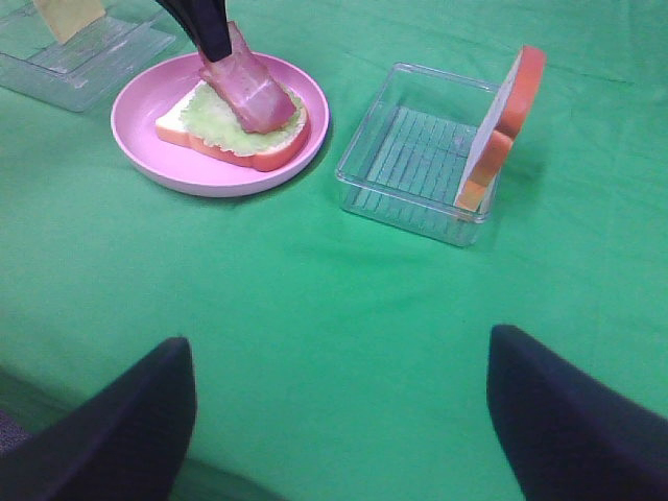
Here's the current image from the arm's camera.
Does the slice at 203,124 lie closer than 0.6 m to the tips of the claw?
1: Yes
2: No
1
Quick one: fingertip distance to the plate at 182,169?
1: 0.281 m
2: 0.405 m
2
